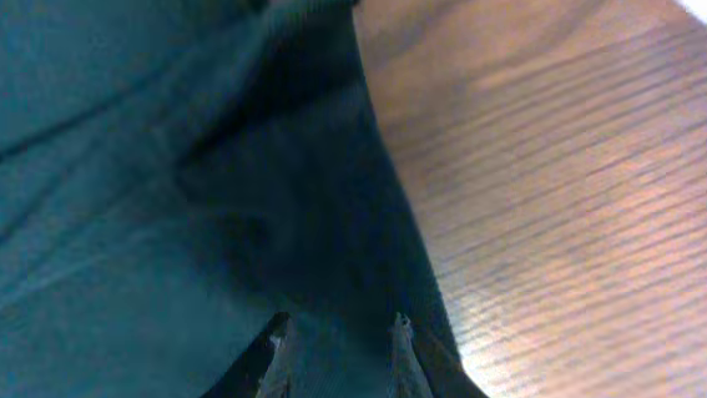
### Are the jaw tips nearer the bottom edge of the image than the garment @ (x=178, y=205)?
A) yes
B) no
A)

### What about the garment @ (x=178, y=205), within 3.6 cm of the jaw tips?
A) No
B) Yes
A)

